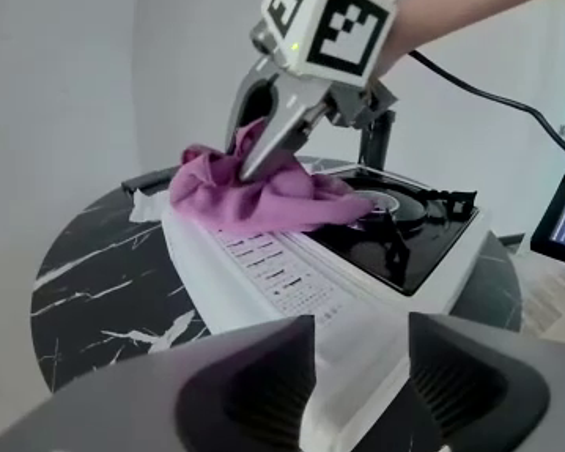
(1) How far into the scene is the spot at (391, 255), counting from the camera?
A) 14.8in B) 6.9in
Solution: B
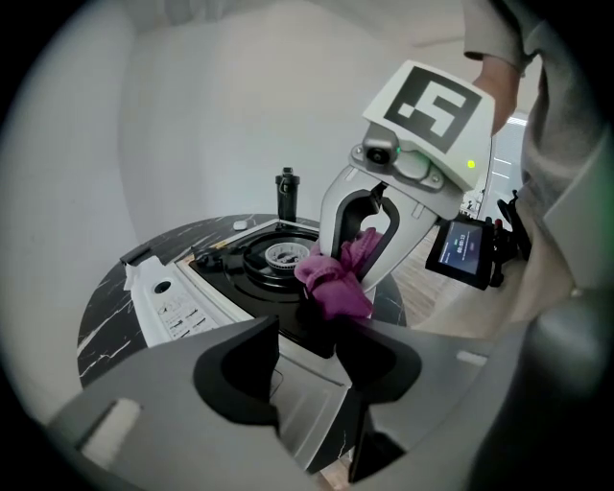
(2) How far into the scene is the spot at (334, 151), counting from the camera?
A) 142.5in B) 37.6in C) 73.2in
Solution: B
